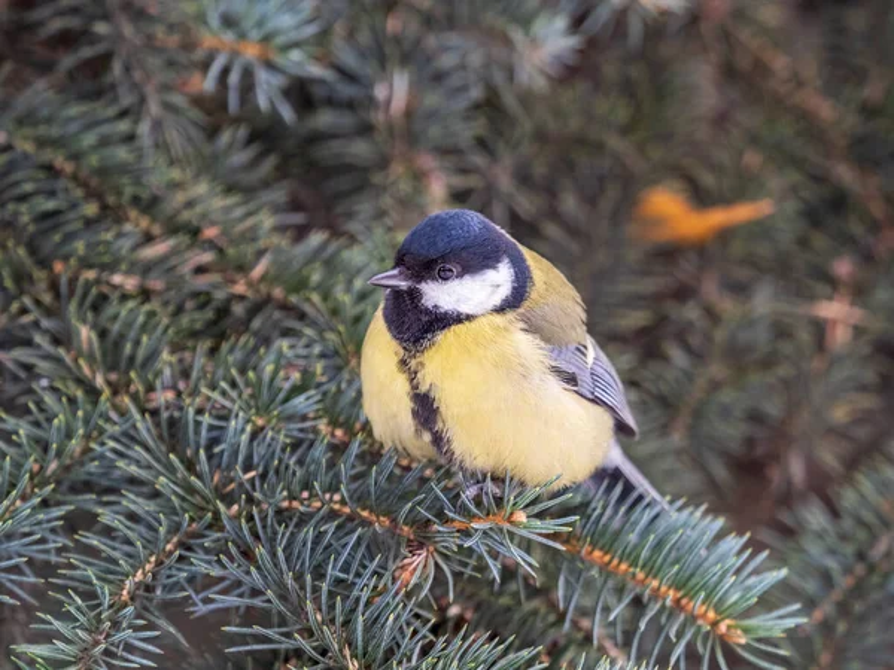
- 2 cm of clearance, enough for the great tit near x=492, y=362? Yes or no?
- No
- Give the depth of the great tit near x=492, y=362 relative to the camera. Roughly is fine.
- Roughly 32 cm from the viewpoint.
